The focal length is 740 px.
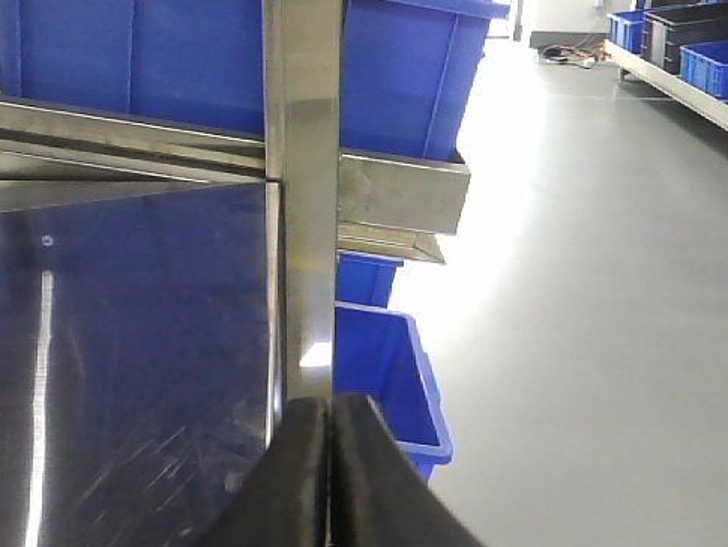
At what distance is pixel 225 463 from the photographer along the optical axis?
0.335 m

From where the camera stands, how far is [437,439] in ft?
3.398

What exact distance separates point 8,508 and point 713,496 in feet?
4.710

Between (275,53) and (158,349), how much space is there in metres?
0.294

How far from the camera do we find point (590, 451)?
5.069 ft

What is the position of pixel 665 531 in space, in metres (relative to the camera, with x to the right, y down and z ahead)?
(0.531, 0.455, 1.362)

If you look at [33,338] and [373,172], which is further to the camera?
[373,172]

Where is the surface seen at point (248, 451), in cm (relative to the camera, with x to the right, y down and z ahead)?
(-5.3, 8.2, 34.2)

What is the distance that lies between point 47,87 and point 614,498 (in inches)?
47.81

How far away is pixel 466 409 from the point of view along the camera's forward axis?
1.657 meters

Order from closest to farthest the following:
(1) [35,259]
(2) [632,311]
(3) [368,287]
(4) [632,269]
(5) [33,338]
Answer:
(5) [33,338], (1) [35,259], (3) [368,287], (2) [632,311], (4) [632,269]

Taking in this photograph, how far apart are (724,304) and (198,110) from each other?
1.861 meters

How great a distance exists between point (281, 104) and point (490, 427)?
1138 millimetres

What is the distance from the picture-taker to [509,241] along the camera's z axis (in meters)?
2.467

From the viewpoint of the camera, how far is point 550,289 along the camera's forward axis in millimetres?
2178

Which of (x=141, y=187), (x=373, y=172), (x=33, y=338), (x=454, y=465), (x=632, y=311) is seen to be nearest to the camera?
(x=33, y=338)

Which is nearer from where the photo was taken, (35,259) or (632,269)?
(35,259)

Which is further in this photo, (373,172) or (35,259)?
(373,172)

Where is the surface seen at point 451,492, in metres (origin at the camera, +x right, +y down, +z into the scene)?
(0.163, 0.411, 1.424)

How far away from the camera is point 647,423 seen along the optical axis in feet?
5.384

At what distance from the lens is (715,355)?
6.259 feet

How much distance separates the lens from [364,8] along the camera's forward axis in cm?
68.1

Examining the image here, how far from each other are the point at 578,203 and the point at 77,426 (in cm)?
263.1
